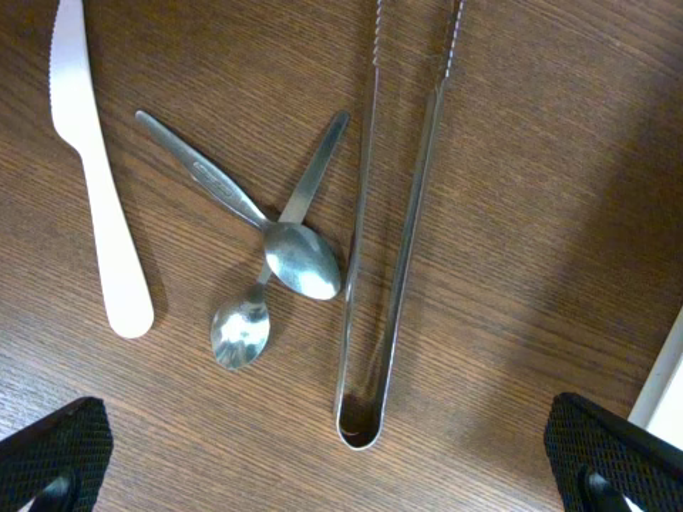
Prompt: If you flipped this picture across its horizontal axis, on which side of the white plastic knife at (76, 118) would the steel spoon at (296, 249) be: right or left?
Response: Right.

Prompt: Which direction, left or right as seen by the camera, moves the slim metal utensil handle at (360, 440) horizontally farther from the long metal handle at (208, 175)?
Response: Right.

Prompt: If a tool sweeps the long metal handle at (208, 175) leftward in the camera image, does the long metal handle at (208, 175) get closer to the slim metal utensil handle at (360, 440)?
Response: No.

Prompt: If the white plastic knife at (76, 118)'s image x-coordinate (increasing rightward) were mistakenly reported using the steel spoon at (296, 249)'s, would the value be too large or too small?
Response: Too large.

